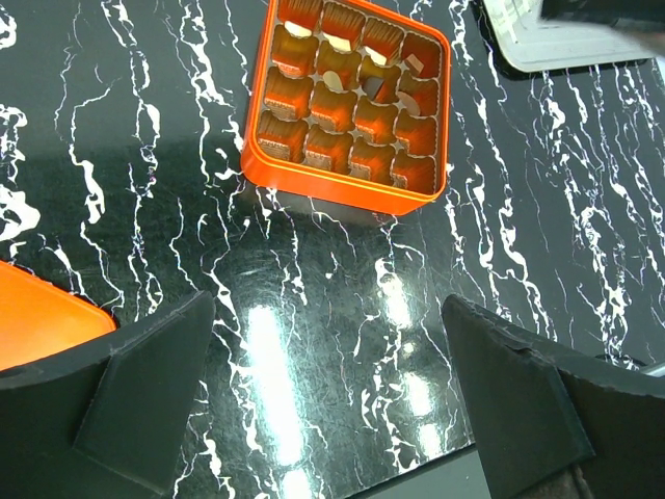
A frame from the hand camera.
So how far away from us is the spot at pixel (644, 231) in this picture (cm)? About 55.8 cm
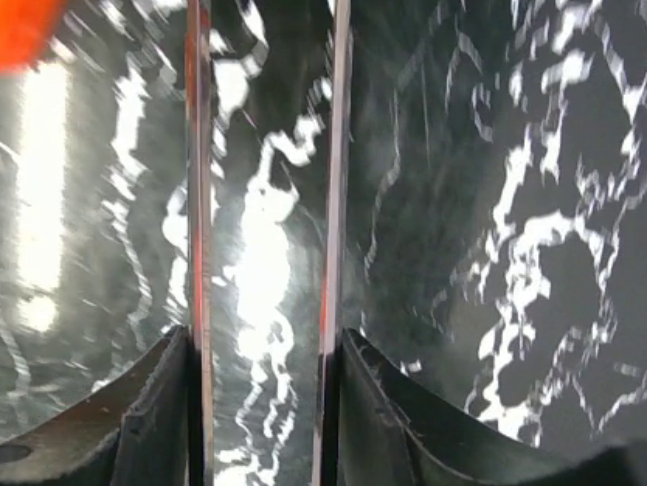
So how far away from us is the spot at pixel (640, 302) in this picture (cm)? About 33.5 cm
